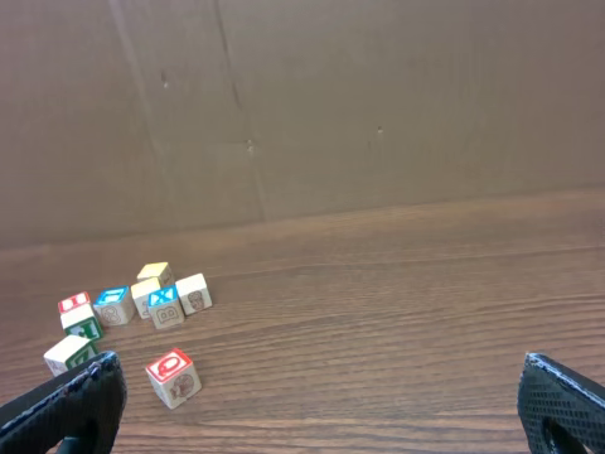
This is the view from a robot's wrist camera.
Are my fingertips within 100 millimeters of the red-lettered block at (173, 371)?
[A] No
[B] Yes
A
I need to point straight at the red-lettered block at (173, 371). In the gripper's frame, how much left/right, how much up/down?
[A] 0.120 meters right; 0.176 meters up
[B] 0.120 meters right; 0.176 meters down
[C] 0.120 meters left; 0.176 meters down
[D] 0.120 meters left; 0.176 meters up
C
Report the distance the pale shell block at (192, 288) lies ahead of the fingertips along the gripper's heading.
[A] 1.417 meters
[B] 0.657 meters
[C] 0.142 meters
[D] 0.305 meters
D
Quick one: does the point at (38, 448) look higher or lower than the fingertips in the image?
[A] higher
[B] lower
B
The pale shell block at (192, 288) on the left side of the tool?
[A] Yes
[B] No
A
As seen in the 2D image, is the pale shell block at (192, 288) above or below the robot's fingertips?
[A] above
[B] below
A
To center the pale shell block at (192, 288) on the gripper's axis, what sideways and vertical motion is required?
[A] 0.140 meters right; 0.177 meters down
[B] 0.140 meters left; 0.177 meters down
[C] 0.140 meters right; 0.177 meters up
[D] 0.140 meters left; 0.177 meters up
B
